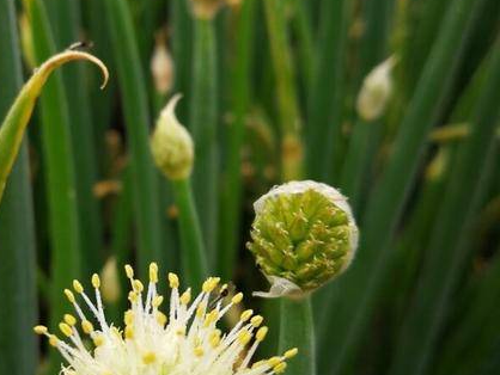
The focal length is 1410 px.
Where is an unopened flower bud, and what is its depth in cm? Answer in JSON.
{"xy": [302, 237], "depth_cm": 31.6}
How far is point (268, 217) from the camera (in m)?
0.32
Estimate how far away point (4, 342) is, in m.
0.40
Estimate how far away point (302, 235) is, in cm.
31.6
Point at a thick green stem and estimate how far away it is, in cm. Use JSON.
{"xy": [8, 221], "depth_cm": 38.6}
